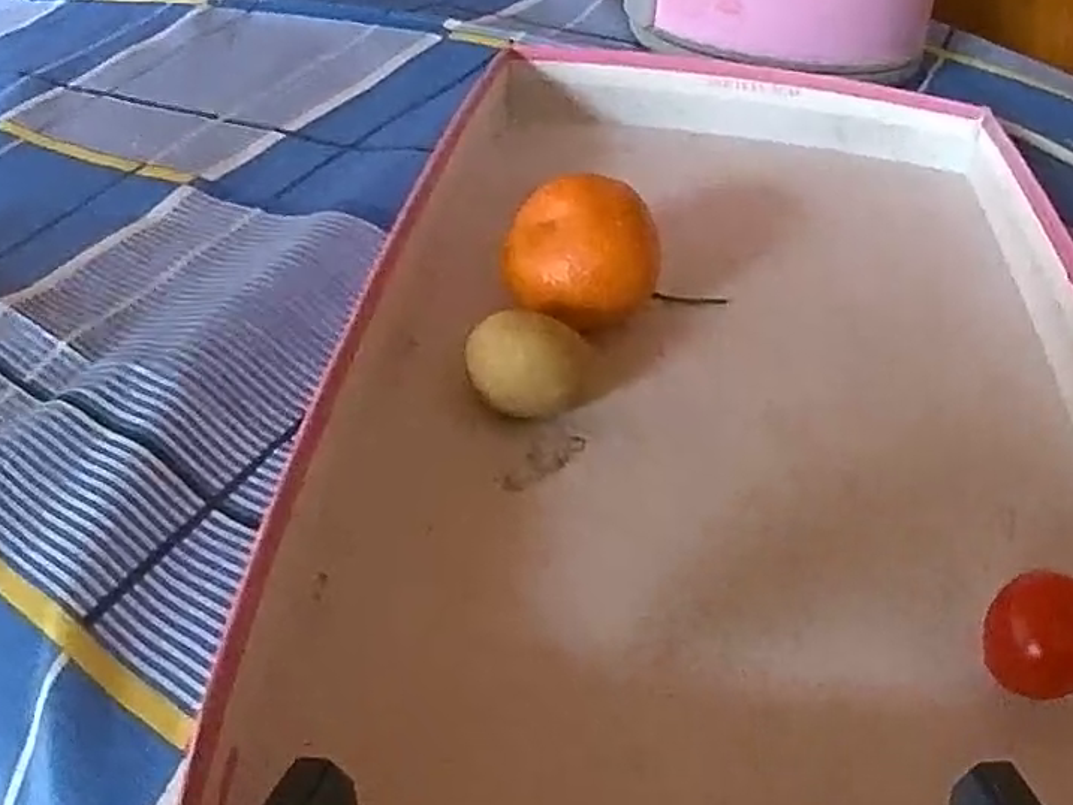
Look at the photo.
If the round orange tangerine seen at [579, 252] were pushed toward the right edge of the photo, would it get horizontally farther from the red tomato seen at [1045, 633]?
No
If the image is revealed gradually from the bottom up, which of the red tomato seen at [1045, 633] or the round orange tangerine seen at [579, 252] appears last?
The round orange tangerine
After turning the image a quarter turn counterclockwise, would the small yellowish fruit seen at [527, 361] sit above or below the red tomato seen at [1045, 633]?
Below
